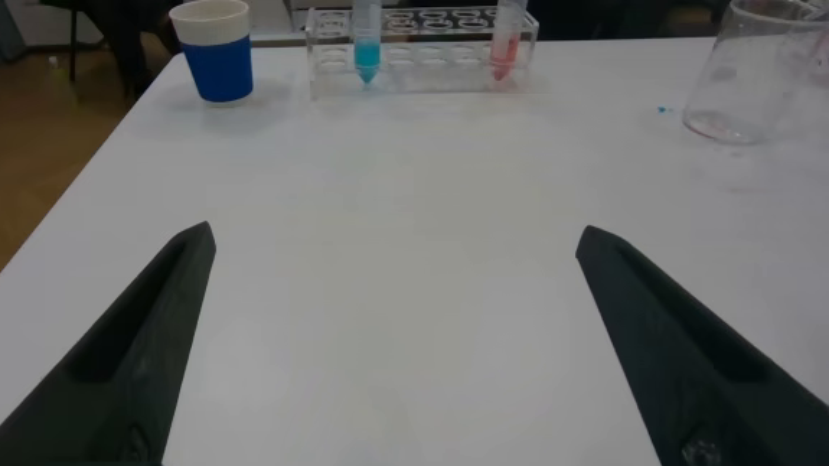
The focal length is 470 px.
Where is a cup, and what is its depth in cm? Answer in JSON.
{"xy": [215, 67], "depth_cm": 46.4}
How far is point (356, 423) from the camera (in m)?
0.24
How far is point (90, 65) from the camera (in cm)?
258.7
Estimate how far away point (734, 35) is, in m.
0.38
